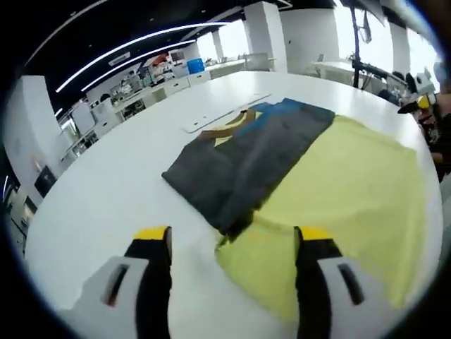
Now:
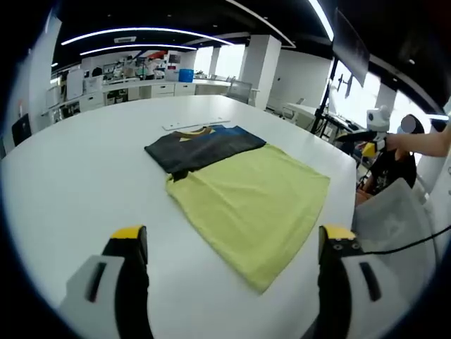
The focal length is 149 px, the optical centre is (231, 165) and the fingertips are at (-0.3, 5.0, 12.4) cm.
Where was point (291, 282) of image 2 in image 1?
out of view
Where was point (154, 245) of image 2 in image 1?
out of view
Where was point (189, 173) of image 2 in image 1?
[256, 214]
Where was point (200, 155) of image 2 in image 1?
[259, 164]
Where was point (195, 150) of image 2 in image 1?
[248, 157]
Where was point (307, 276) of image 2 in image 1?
out of view
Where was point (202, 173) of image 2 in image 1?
[275, 204]
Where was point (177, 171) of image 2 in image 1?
[232, 221]
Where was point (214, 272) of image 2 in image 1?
out of view
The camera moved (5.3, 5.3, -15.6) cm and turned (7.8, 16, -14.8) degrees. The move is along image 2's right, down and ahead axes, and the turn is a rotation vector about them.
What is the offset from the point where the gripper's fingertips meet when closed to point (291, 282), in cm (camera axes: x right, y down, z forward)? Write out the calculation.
Match in image 1: out of view, so can't triangulate
Depth ≈ 14.5 cm
Right of the camera ≈ 8.3 cm
Down from the camera ≈ 16.0 cm
Offset = (right, down, depth) − fingertips = (8.3, 16.0, 14.5) − (-0.3, 5.0, 12.4) = (8.6, 11.0, 2.1) cm
Between the fingers? no
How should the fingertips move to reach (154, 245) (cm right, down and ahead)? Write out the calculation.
Match in image 1: out of view, so can't triangulate
Depth ≈ 16.0 cm
Right of the camera ≈ -10.3 cm
Down from the camera ≈ 10.7 cm
Offset = (right, down, depth) − fingertips = (-10.3, 10.7, 16.0) − (-0.3, 5.0, 12.4) = (-10.0, 5.7, 3.6) cm
Between the fingers? no
